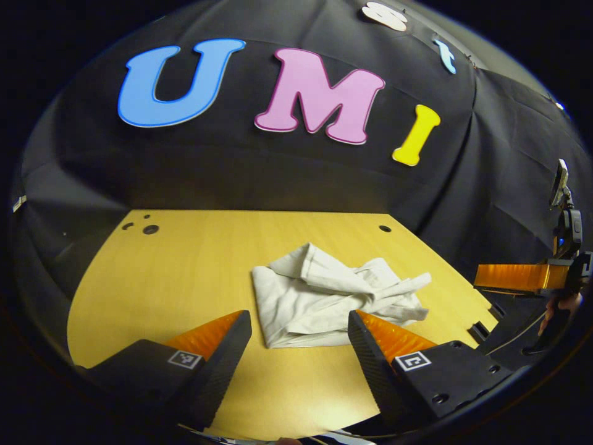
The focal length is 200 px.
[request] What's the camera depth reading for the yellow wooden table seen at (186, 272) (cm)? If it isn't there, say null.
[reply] around 38.5 cm
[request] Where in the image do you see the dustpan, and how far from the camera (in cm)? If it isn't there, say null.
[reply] null
